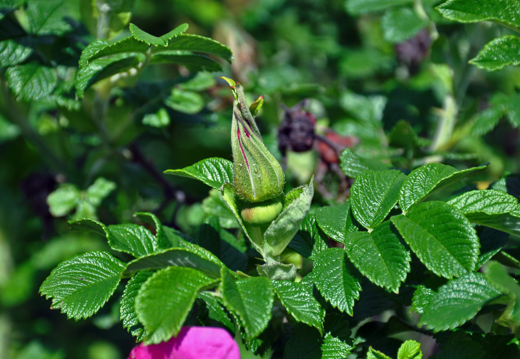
From the camera, how far is the unopened flower bud located at column 252, row 157?
Answer:
8.5 inches
Say the depth of the small green leaflet located at column 174, row 261.
Answer:
8.4 inches
Let me know the depth of the spot at column 459, row 297.
Answer:
8.8 inches
Depth reading at the spot at column 182, row 260?
Answer:
8.4 inches
camera to the spot at column 385, row 236 distance pls
Answer:
8.9 inches
what depth is the spot at column 361, row 260 at
Answer:
8.5 inches
